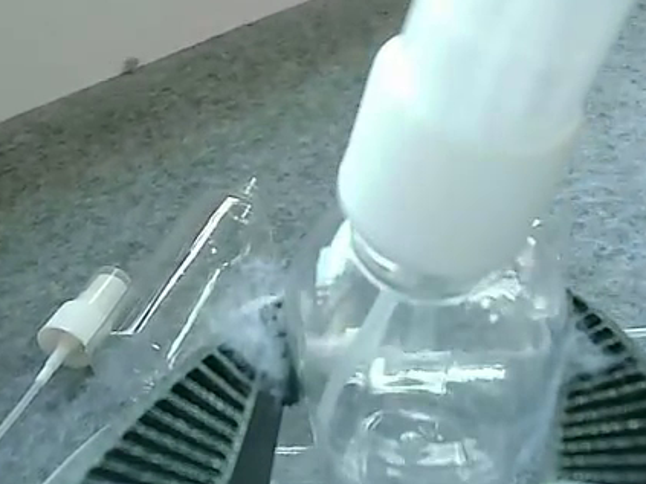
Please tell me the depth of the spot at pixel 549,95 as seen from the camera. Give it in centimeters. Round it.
Roughly 7 cm.
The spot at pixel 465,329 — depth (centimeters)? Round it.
Its depth is about 10 cm.
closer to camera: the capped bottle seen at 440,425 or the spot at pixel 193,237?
The capped bottle seen at 440,425 is nearer.
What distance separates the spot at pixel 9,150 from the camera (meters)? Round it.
The depth is 0.42 m.
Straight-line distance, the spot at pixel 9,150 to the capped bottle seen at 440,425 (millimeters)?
roughly 384 mm
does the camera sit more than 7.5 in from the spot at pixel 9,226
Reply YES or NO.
YES
